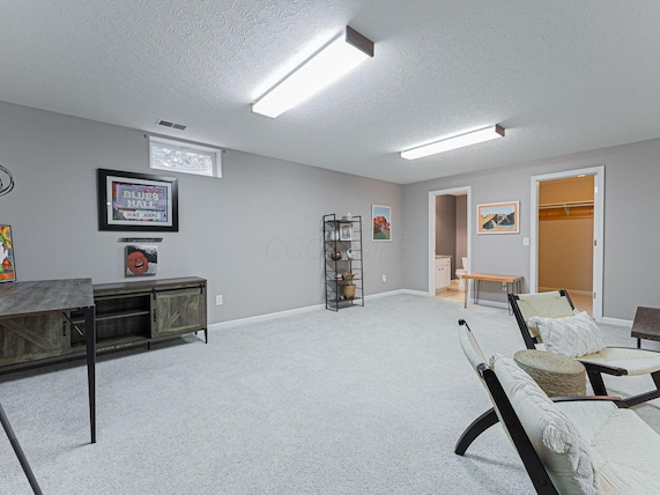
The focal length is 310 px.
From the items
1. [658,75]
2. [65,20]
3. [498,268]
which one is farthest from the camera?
[498,268]

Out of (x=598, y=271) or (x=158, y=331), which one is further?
(x=598, y=271)

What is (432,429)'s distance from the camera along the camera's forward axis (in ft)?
6.23

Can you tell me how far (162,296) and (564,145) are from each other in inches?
213

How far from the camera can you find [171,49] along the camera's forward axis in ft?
6.94

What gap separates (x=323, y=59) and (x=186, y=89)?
1286mm

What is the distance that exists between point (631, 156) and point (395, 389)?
178 inches

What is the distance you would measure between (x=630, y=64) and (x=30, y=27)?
13.3ft

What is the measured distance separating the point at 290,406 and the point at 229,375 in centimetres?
82

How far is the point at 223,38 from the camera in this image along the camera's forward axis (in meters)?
2.00

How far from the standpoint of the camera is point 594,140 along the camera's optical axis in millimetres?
3899

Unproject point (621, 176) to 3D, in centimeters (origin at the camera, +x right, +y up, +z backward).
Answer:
(399, 97, -410)

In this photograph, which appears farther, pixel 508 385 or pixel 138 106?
pixel 138 106

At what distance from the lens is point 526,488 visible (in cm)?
141

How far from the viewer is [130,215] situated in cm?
356

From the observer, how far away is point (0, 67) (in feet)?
7.76

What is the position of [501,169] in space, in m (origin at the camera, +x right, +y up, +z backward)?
(3.02, 1.38, -5.32)

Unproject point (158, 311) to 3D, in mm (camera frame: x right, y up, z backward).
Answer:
(-1818, -684, -3321)

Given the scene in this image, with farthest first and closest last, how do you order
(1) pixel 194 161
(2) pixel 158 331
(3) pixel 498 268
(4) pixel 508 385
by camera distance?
(3) pixel 498 268, (1) pixel 194 161, (2) pixel 158 331, (4) pixel 508 385

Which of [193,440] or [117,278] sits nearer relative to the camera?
[193,440]

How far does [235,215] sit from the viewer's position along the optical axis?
14.3 ft

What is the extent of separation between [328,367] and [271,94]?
2510mm

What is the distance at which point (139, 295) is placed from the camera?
10.9 ft
